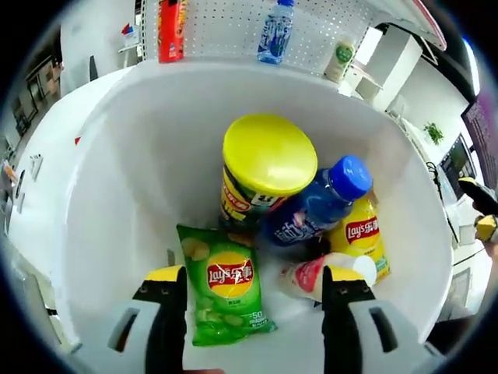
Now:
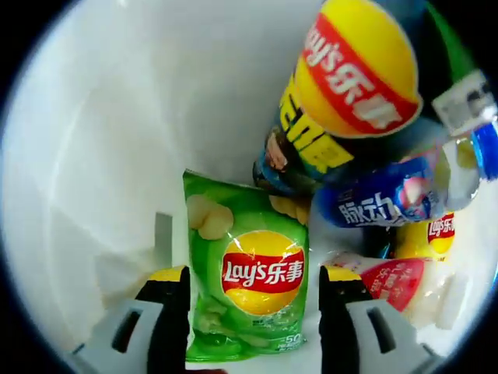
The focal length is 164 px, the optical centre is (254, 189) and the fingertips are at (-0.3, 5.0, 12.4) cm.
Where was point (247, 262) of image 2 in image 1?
[220, 269]
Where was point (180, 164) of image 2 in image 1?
[174, 221]
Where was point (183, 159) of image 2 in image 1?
[175, 218]
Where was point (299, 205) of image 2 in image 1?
[246, 236]
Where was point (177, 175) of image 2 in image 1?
[173, 228]
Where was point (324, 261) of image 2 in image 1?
[278, 270]
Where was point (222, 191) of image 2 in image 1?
[201, 233]
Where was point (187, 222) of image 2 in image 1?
[183, 253]
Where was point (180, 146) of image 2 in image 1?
[173, 210]
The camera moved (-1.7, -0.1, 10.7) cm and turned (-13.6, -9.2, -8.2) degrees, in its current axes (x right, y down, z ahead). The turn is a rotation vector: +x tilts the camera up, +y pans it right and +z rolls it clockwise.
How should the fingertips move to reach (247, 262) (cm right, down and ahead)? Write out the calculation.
Match in image 1: (220, 269)
Lens distortion: too large to triangulate
Depth ≈ 10.5 cm
Right of the camera ≈ -0.4 cm
Down from the camera ≈ 5.0 cm
From the fingertips = (right, down, depth) - fingertips = (-0.4, 5.0, 10.5) - (-0.3, 5.0, 12.4) = (-0.1, 0.0, -1.9) cm
Between the fingers? yes
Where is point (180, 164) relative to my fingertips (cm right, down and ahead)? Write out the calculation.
Match in image 1: (174, 221)
Lens distortion: too large to triangulate
Depth ≈ 13.9 cm
Right of the camera ≈ -6.8 cm
Down from the camera ≈ -2.3 cm
From the fingertips = (right, down, depth) - fingertips = (-6.8, -2.3, 13.9) - (-0.3, 5.0, 12.4) = (-6.5, -7.3, 1.5) cm
Between the fingers? no
